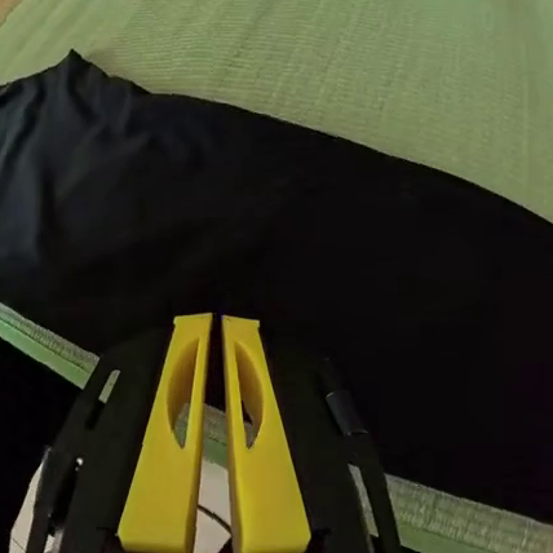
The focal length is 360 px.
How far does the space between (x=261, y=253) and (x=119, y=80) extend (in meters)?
0.218

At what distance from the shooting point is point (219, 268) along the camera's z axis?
0.205 metres

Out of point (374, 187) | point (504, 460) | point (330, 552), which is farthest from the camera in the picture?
point (374, 187)

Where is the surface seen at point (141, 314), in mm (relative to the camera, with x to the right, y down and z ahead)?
(-80, 21, 203)

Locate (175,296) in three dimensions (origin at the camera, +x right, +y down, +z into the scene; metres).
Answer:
(-0.058, 0.011, 0.203)

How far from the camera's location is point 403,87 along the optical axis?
0.240 m

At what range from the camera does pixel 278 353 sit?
10.1 centimetres

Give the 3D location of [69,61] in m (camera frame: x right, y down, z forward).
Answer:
(-0.209, -0.241, 0.314)

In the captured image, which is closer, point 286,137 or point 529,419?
point 529,419

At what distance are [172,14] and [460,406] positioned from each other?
42.6cm

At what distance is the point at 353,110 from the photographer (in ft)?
0.783

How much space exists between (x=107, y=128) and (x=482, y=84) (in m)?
0.288

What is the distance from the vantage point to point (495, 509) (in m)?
0.146

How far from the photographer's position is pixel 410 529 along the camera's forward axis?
149 mm

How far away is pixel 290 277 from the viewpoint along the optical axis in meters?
0.198

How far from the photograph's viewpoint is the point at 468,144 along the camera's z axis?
21.7cm

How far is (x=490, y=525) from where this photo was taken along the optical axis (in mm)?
144

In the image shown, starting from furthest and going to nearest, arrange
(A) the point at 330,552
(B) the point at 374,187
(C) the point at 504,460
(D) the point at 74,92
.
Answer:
(D) the point at 74,92, (B) the point at 374,187, (C) the point at 504,460, (A) the point at 330,552

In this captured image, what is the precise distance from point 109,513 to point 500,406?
7.25 inches

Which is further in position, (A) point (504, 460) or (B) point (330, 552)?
(A) point (504, 460)

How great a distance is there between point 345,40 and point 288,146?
0.125m

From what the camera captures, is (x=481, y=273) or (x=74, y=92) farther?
(x=74, y=92)

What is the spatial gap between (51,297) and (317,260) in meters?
0.178
